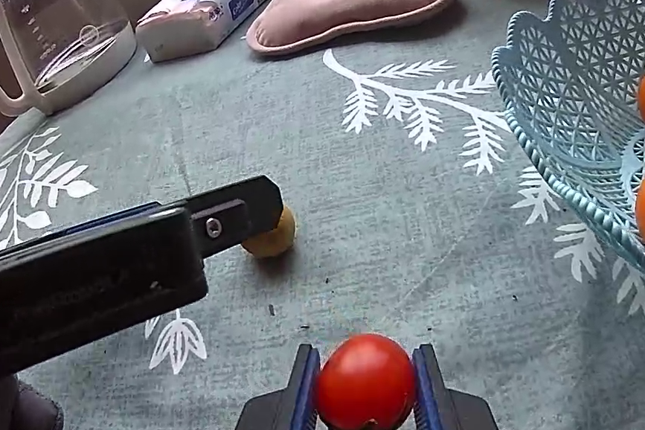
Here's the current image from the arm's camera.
Of the light blue lattice basket at 567,71 and the red cherry tomato at 368,376, the one in front from the camera's view is the red cherry tomato.
The estimated distance from the red cherry tomato at 368,376 to the light blue lattice basket at 567,71 is 0.17 meters.
